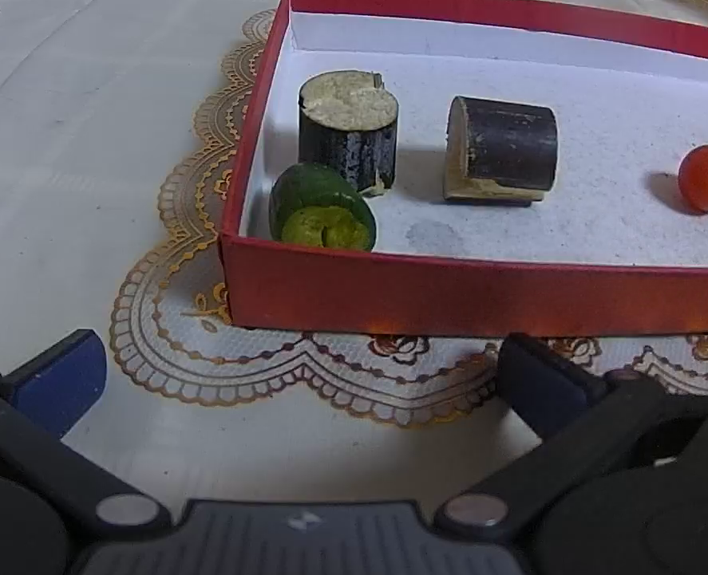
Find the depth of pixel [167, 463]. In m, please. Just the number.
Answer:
0.131
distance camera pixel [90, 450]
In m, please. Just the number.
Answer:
0.130
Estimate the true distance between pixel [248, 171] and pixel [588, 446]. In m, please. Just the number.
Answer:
0.123
